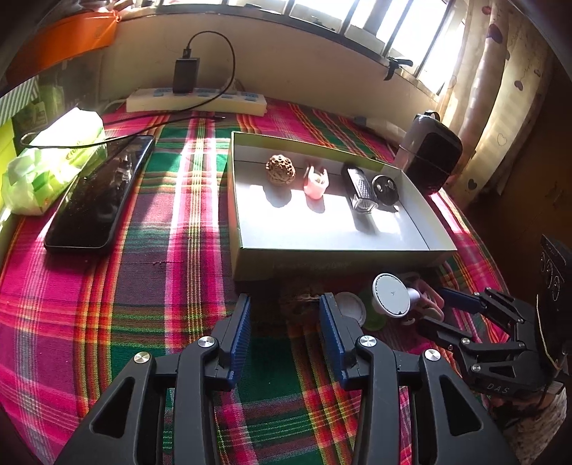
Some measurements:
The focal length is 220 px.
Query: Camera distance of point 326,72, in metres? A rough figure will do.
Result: ~0.41 m
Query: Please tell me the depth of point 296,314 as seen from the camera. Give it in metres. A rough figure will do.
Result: ~0.13 m
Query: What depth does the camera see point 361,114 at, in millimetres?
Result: ~515 mm
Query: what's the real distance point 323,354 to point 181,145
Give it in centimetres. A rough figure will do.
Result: ~26 cm
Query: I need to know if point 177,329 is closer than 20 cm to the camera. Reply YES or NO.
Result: YES
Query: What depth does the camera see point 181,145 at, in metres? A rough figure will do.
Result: ~0.22 m
